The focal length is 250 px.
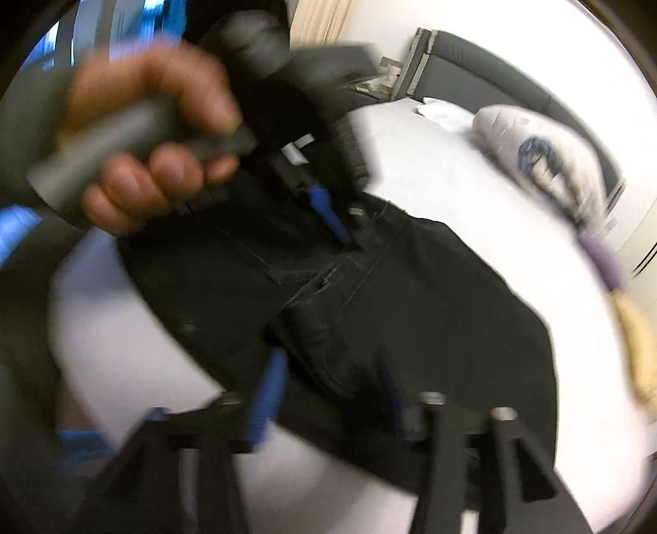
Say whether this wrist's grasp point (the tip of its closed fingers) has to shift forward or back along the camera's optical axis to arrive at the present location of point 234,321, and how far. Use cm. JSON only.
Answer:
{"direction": "forward", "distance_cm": 3.6}

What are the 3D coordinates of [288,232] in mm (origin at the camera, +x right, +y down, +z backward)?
(-34, -44, -221)

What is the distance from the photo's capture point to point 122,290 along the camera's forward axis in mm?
155

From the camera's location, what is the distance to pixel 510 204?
0.53 meters

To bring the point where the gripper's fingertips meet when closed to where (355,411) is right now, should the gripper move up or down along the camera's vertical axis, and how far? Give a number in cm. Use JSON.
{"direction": "down", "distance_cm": 4.4}

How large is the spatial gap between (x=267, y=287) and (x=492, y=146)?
3.704 ft

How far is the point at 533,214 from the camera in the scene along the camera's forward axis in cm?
58.6

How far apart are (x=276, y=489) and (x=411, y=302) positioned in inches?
7.02

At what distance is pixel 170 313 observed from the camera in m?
0.16

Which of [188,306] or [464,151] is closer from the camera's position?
[188,306]

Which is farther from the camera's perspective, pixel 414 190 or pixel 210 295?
pixel 414 190

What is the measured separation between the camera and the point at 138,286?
6.32 inches

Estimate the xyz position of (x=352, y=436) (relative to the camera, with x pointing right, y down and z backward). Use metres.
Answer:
(0.016, 0.095, -0.136)

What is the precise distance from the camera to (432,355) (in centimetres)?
18.6

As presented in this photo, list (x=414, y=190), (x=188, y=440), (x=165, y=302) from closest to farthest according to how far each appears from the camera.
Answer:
(x=188, y=440), (x=165, y=302), (x=414, y=190)

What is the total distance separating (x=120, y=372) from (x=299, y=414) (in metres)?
0.13

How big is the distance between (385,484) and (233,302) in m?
0.17

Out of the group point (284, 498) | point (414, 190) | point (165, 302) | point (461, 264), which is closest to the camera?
point (284, 498)

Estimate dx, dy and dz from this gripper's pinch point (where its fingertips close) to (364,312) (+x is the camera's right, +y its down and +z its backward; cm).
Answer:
(2.7, -1.3, -6.3)

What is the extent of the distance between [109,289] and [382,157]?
1.519 feet

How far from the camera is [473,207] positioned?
1.367 feet

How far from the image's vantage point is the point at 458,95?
1127 mm

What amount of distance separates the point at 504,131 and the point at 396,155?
0.67 meters

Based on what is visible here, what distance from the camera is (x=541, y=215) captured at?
0.62m

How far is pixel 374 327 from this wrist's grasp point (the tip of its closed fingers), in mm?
67

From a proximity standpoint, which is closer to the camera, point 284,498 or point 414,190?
point 284,498

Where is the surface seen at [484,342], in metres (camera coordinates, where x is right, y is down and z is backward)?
(0.150, 0.057, -0.204)
